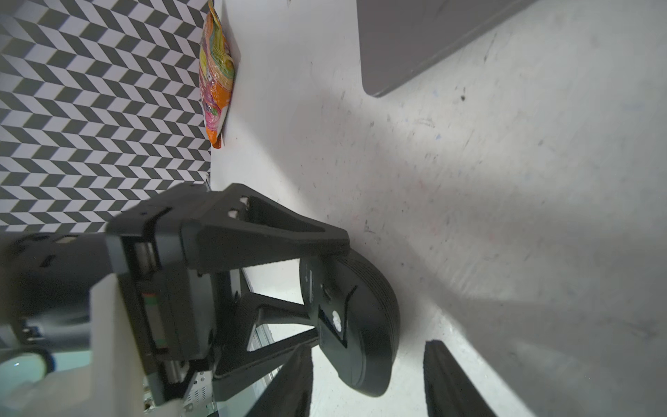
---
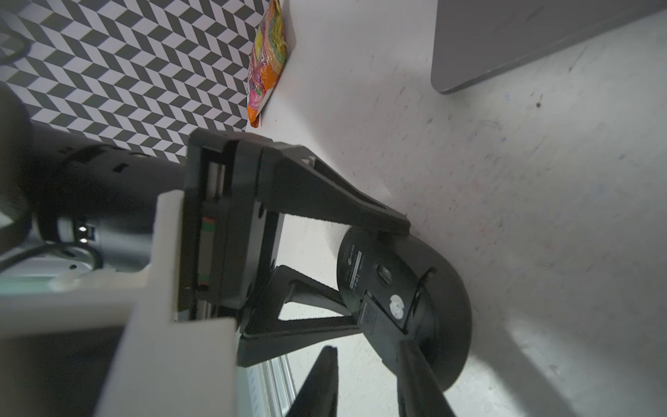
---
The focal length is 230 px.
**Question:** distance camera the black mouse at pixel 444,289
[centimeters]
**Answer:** 10.3cm.

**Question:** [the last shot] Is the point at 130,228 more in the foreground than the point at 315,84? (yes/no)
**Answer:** Yes.

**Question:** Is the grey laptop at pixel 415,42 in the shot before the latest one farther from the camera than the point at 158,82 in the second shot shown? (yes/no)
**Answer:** No.

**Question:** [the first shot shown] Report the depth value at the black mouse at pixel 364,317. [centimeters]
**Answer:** 11.0cm.

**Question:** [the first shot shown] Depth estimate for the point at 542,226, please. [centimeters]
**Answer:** 7.6cm.

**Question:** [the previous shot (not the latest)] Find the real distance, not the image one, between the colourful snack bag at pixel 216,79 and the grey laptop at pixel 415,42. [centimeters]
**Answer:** 31.0cm.

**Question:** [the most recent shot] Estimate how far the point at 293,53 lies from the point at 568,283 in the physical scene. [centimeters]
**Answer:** 34.6cm.

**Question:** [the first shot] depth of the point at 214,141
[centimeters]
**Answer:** 38.3cm.

